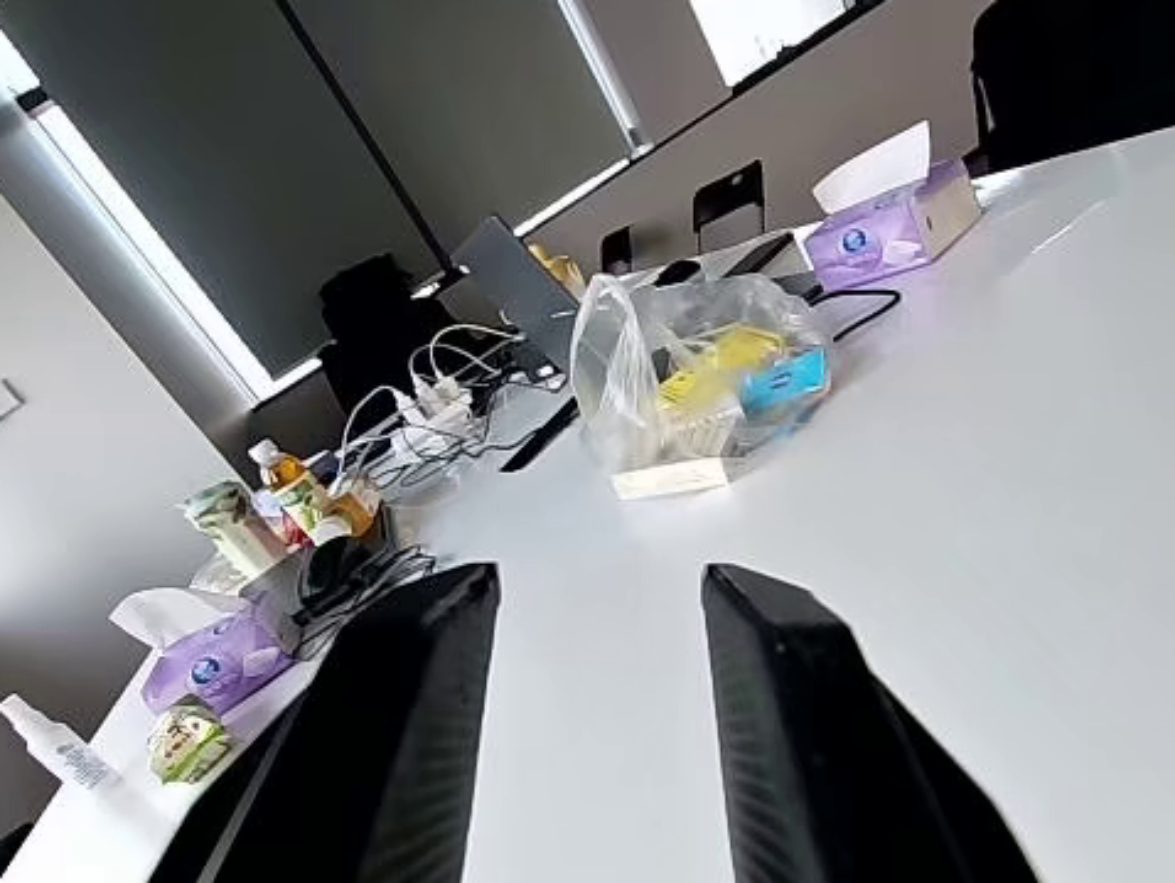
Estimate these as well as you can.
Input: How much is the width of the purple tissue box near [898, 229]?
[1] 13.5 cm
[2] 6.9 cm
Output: 2
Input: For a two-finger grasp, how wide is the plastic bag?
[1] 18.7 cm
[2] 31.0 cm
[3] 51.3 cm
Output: 1
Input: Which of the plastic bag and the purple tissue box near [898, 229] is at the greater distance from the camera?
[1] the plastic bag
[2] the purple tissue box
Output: 2
